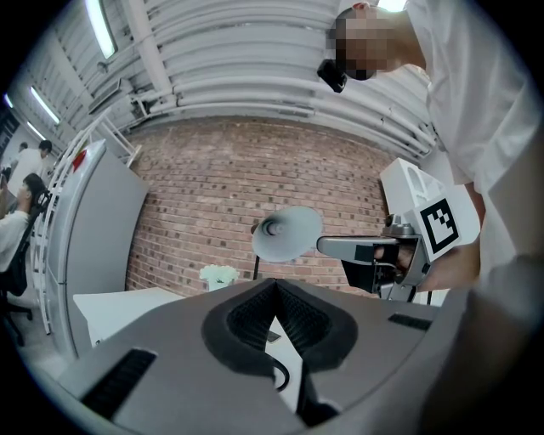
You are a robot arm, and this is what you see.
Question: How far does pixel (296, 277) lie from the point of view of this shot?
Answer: Around 76.7cm.

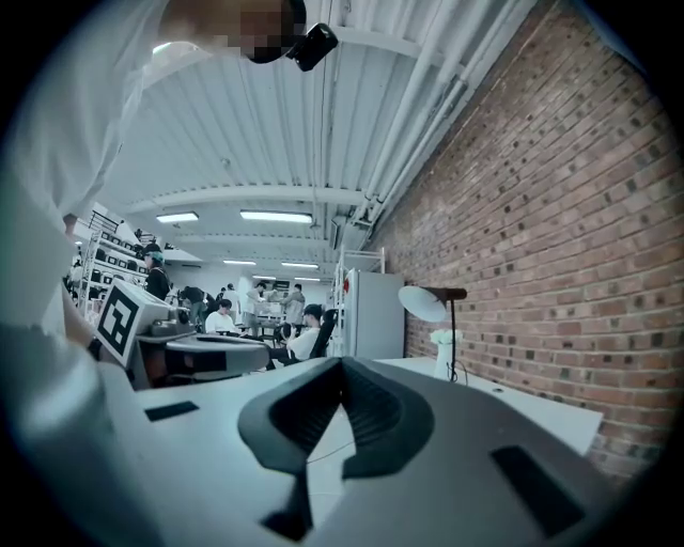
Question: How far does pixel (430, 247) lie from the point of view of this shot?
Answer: Around 130.6cm.

